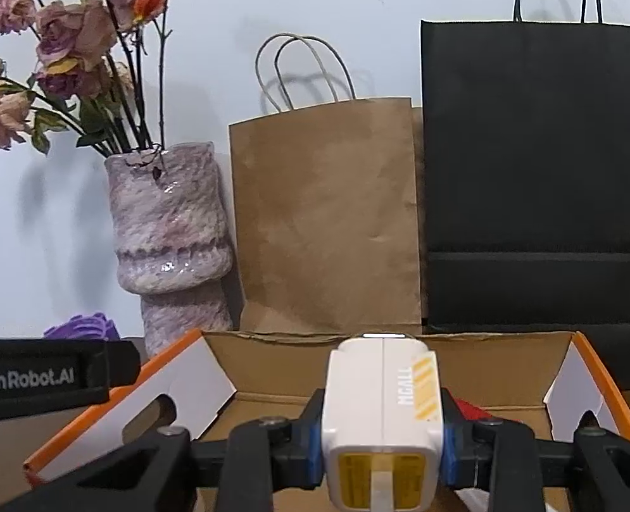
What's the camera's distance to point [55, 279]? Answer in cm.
Approximately 69.1cm

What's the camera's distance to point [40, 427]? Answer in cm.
Approximately 38.5cm

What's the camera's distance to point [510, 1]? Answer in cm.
Approximately 40.6cm

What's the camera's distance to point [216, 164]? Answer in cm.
Approximately 54.7cm

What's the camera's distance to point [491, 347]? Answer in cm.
Approximately 34.0cm

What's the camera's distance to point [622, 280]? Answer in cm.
Approximately 32.9cm

